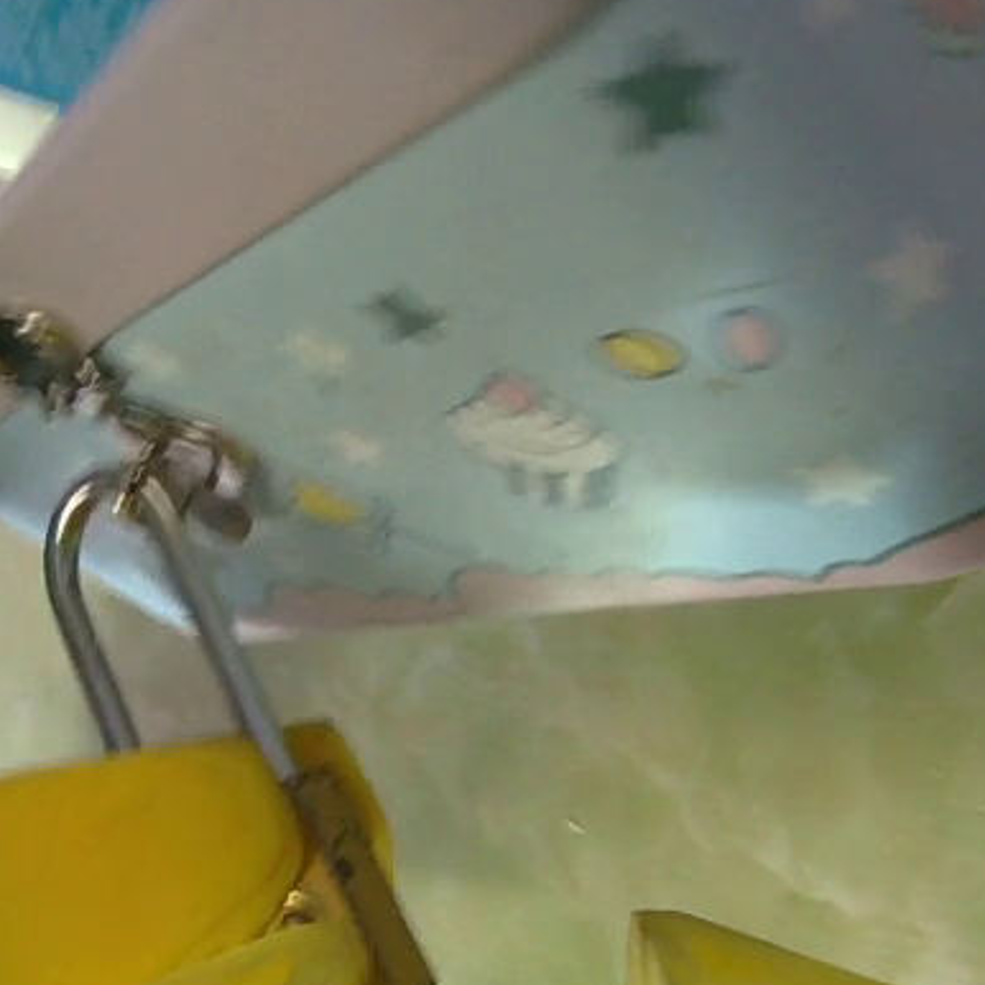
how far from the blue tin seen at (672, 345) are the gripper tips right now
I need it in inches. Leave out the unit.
2.3

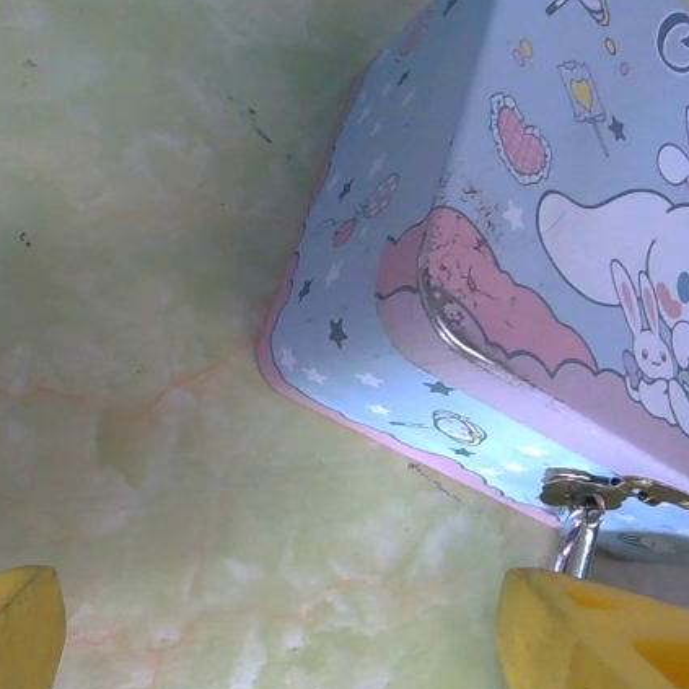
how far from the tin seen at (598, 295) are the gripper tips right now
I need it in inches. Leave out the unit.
3.6

